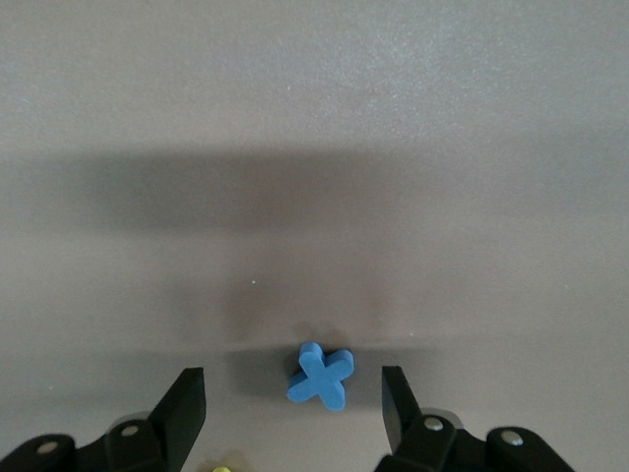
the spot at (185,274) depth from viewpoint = 15.1 cm
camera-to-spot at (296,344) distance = 15.8 cm
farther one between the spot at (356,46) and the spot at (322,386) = The spot at (322,386)
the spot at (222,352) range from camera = 16.0 cm
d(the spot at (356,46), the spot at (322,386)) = 12.5 cm
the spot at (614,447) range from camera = 16.8 cm
